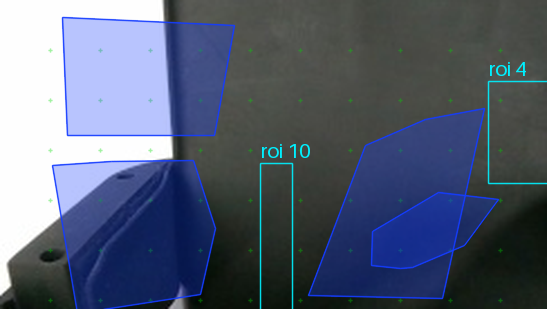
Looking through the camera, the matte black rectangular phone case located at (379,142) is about 8.0 cm away.
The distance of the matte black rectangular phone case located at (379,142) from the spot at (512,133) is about 2.2 cm.
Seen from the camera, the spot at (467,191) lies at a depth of 7.9 cm.
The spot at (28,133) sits 10.5 cm from the camera.
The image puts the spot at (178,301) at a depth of 9.5 cm.
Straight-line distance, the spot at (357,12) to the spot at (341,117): 1.7 cm.
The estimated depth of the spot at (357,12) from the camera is 7.9 cm.
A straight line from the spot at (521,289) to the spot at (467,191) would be 2.1 cm long.
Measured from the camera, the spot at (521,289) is 7.9 cm away.
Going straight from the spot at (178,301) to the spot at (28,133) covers 4.5 cm.
